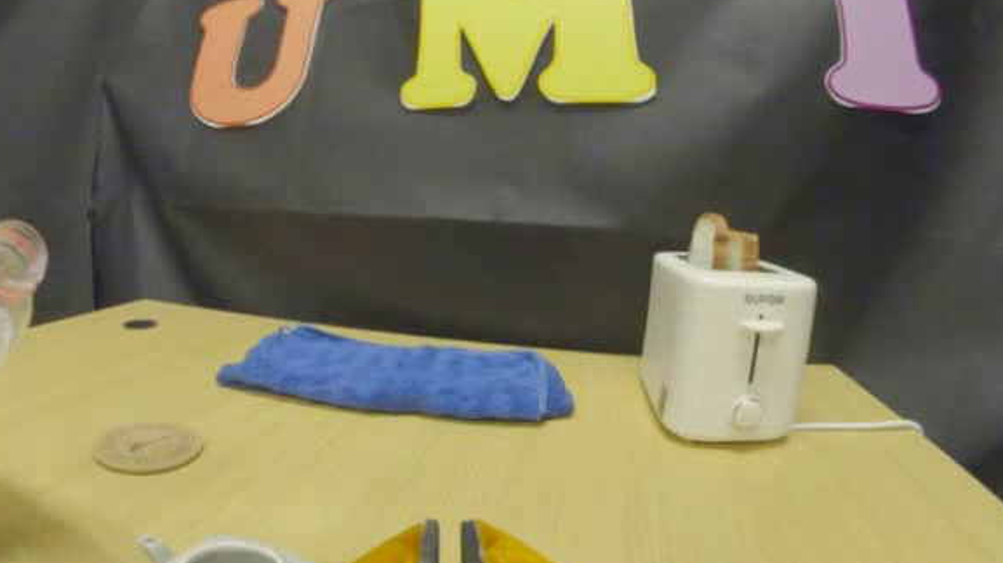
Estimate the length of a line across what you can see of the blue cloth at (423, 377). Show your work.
Real size ~ 34.7 cm
Edge pixels: (244, 358), (569, 394)
Size in pixels = sqrt((569 - 244)**2 + (394 - 358)**2) = 327 px
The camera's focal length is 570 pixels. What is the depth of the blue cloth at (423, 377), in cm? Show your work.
Depth = focal length * real size / size in pixels = 570 * 34.7 / 327 = 60.5 cm
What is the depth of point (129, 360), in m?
0.654
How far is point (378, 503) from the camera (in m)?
0.367
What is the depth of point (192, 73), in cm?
104.2
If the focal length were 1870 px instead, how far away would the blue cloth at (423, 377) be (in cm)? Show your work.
Depth = focal length * real size / size in pixels = 1870 * 34.7 / 327 = 198.4 cm
